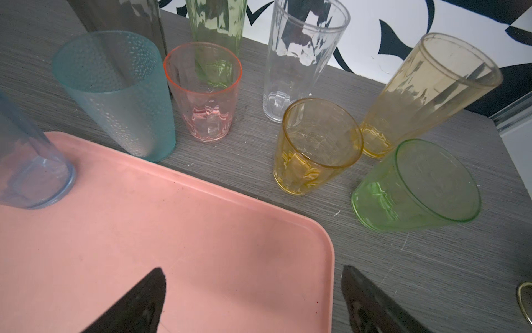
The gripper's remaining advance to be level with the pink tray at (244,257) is 0.079 m.
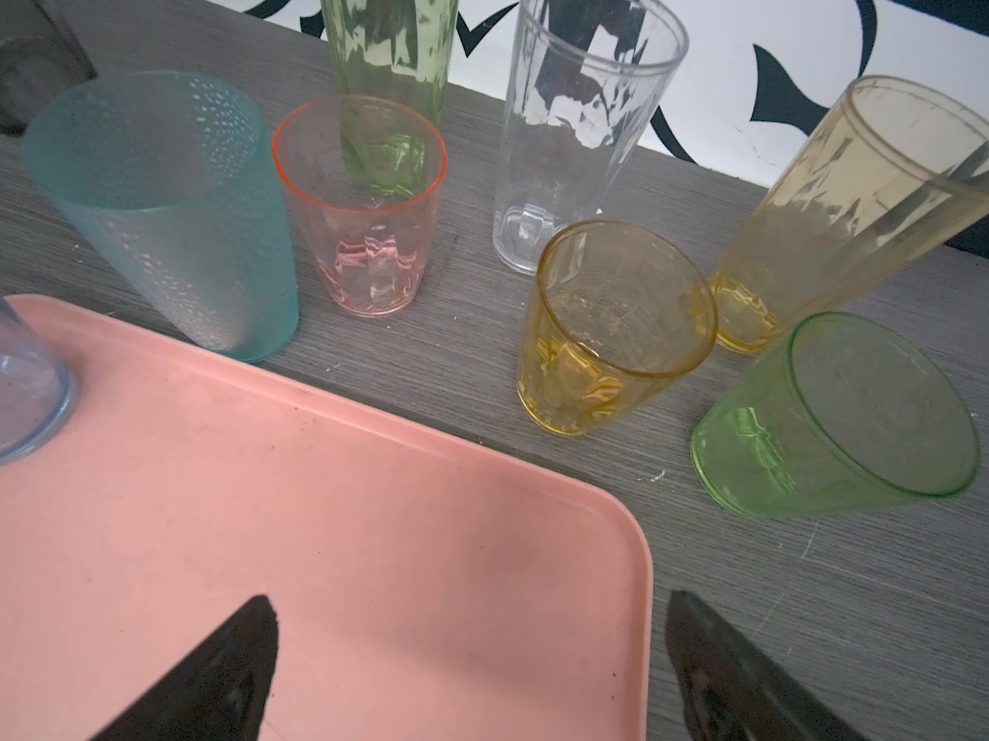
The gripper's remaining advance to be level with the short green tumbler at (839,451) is 0.069 m.
